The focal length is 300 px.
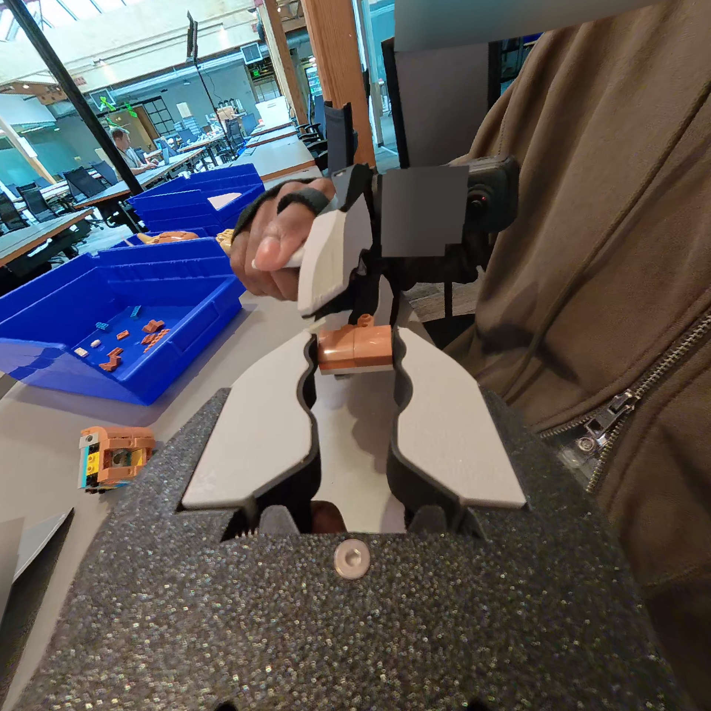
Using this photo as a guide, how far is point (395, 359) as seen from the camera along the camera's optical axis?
125 mm

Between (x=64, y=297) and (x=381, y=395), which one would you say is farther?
(x=64, y=297)

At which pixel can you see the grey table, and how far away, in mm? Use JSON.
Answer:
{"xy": [46, 442], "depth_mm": 326}

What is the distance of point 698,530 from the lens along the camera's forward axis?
14.3 centimetres

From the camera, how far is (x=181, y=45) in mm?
4801

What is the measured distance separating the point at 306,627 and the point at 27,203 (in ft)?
22.208

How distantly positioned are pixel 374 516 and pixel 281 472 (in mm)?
155

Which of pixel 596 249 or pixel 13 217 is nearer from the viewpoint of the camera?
pixel 596 249

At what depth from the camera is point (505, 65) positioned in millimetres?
2930

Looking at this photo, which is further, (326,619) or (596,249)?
(596,249)

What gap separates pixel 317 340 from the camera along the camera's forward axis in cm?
13.3

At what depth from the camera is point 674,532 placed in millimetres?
150

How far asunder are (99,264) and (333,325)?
1.723 feet

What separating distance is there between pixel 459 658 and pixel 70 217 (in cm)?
331.2

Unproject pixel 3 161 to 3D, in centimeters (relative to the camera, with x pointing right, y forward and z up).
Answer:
(-552.2, 468.0, 304.1)

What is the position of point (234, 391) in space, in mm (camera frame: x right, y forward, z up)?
(-37, 92, -11)

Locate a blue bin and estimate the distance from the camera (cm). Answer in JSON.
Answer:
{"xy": [184, 346], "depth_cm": 34.9}

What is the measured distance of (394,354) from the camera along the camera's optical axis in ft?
0.410

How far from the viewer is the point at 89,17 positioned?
4331 mm

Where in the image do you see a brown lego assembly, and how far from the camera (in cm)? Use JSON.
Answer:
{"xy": [354, 348], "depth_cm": 12.7}

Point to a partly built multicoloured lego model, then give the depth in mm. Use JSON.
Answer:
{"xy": [115, 457], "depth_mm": 248}
